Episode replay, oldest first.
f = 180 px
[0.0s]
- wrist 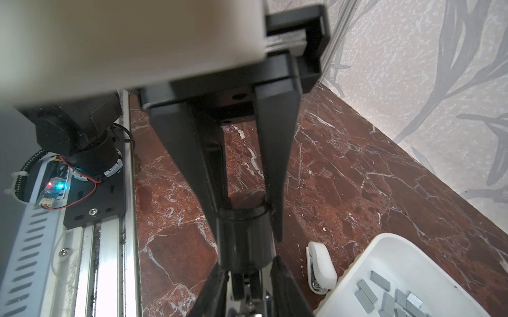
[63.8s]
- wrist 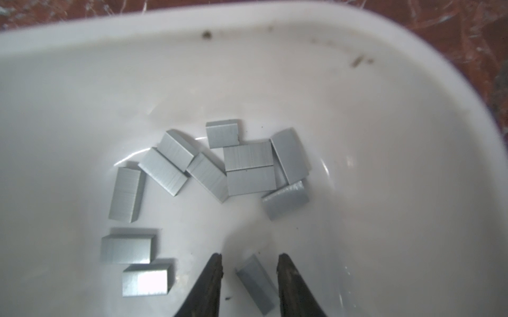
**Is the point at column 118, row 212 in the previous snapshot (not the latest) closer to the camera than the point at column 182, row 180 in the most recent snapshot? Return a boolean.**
false

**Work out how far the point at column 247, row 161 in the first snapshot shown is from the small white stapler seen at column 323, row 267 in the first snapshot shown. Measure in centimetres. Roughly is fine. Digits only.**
22

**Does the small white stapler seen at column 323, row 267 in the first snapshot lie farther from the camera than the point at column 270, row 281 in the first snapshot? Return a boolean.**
true

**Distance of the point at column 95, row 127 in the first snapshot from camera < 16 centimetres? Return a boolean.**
false

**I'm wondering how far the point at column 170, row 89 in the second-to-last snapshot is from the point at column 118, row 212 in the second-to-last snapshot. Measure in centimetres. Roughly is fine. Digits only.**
27

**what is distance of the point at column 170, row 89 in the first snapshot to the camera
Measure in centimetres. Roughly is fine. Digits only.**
8

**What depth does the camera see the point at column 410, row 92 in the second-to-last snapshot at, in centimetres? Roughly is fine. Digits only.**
54

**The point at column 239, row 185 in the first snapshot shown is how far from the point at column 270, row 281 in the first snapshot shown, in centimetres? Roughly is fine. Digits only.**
27

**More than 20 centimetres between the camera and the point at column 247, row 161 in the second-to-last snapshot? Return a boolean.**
true

